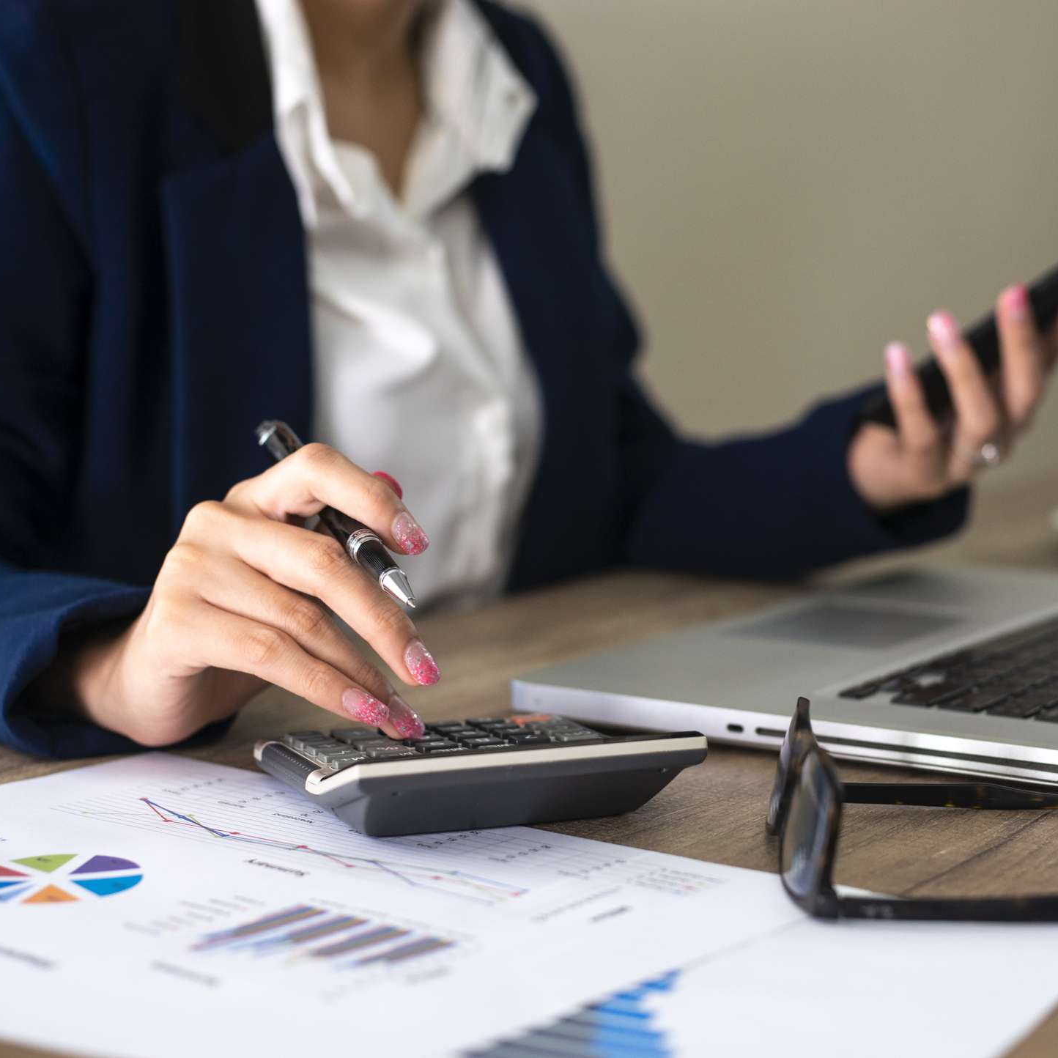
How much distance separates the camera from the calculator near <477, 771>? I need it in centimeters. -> 70.3 cm
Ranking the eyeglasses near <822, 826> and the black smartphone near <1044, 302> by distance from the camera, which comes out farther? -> The black smartphone
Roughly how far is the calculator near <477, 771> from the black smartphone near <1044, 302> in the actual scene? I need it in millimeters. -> 458 mm
